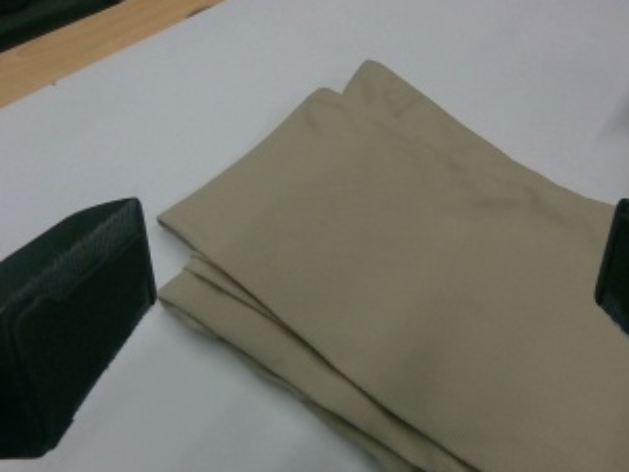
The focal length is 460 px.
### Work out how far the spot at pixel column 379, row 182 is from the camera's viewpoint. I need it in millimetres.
236 millimetres.

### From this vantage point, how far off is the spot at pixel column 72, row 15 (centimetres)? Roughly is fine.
168 centimetres.

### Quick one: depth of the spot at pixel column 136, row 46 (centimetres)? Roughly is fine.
35 centimetres.

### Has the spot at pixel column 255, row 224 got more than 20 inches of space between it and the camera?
Nope.

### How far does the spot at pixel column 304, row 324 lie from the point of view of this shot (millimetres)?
191 millimetres.

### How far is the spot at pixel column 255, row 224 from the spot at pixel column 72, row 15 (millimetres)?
1872 millimetres.

